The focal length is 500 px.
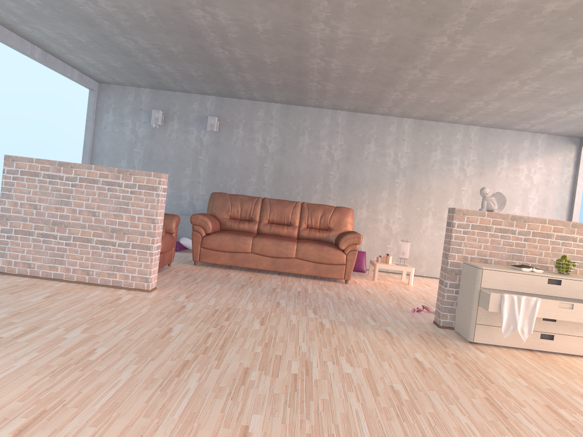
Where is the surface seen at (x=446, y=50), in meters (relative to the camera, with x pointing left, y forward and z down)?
(-1.41, 4.59, -1.52)

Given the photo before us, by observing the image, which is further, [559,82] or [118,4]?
[559,82]

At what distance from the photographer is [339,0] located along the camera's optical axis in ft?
12.3

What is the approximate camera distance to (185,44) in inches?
210

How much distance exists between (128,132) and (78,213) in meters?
3.94

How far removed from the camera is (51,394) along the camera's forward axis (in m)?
2.16

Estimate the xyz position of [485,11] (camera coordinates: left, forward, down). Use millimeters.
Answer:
(-1404, 3647, -1495)

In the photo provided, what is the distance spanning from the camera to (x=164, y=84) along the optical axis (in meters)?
7.57

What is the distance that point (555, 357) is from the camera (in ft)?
12.6

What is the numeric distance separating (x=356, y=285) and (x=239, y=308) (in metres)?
2.40

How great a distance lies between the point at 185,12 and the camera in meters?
4.40

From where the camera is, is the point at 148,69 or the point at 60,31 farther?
the point at 148,69

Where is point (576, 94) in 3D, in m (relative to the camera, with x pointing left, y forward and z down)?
(-3.10, 5.49, -1.35)

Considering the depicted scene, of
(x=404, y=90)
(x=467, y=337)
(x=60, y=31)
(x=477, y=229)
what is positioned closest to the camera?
(x=467, y=337)

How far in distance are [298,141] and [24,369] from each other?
6.11 m

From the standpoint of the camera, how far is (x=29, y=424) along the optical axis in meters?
1.88

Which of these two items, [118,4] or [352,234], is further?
[352,234]

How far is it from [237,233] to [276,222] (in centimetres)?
70

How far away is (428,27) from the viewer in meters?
4.07

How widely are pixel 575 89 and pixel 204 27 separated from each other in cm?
386

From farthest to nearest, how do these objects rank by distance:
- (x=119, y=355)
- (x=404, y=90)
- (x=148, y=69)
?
(x=148, y=69) > (x=404, y=90) > (x=119, y=355)

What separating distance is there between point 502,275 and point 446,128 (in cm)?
452

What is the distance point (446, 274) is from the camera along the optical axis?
4.40 m
